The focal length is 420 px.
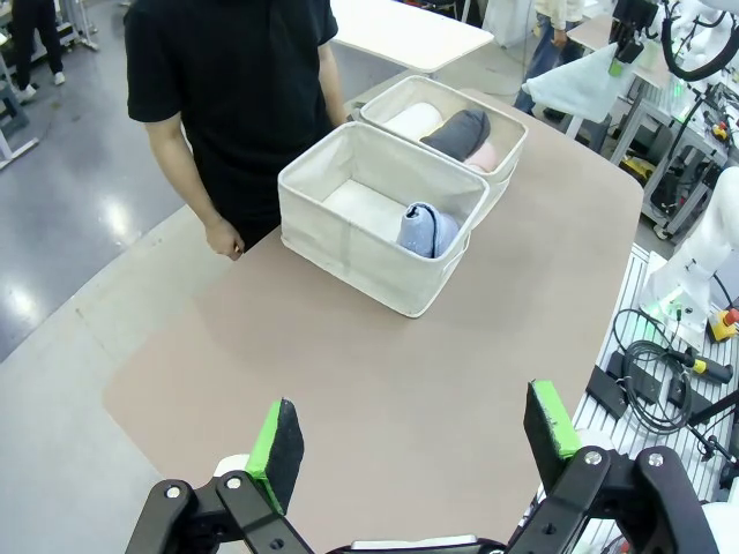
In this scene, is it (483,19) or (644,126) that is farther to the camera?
(483,19)

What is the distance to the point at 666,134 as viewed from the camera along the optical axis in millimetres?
2292

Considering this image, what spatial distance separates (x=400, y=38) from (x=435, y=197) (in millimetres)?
900

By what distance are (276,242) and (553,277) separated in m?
0.509

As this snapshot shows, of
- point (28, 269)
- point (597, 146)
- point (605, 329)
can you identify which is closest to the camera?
point (605, 329)

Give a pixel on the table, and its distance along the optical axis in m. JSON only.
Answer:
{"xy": [348, 382], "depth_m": 0.582}

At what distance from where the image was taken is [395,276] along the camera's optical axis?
598 mm

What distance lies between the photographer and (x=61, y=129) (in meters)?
2.206

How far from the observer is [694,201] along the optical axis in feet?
6.203

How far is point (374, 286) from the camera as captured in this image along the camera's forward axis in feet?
2.112

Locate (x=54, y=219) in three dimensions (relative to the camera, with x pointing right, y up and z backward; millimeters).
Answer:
(-1682, 337, -1778)

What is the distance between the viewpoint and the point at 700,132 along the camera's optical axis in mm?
1667

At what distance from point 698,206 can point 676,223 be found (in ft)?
0.646

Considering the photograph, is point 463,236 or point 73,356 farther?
point 73,356

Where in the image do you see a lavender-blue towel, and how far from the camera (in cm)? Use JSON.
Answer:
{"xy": [426, 229], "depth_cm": 55.1}

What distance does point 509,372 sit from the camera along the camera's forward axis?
61.3 cm

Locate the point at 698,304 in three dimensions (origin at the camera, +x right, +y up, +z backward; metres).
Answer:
(0.824, -0.054, -0.819)

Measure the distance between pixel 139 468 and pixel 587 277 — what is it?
1452 millimetres

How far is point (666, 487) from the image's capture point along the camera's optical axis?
0.241ft
